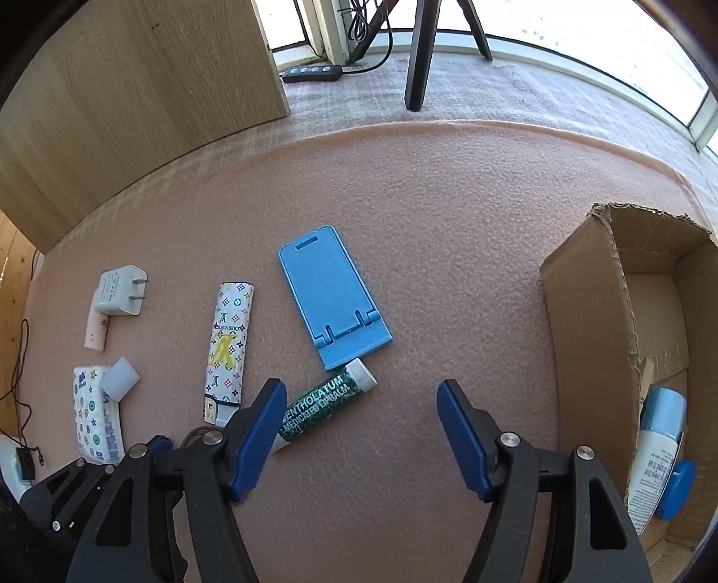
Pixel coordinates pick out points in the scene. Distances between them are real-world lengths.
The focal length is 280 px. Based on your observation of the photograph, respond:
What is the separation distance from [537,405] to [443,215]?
4.66 inches

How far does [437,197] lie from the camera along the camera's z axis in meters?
0.155

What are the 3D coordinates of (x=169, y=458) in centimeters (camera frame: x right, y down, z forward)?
(-6.2, 4.7, 6.4)

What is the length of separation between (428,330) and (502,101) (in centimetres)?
24.3

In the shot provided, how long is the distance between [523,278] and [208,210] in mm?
218

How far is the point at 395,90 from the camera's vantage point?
0.198 meters

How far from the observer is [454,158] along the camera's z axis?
6.40 inches

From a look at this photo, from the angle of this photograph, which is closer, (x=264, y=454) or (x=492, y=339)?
(x=264, y=454)

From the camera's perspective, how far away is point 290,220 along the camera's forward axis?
163 millimetres

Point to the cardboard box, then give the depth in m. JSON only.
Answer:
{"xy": [587, 314], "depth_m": 0.089}

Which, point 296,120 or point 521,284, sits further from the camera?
point 296,120

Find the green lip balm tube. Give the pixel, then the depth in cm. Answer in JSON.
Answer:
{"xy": [323, 410], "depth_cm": 11.8}

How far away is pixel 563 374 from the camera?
4.31 inches

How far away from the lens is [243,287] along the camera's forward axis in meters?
0.144

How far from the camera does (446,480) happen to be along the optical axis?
11.4 centimetres

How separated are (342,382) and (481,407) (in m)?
0.069

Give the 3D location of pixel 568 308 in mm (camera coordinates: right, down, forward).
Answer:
(98, -2, 104)

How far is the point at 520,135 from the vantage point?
0.164m

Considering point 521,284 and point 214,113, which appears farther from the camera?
point 214,113
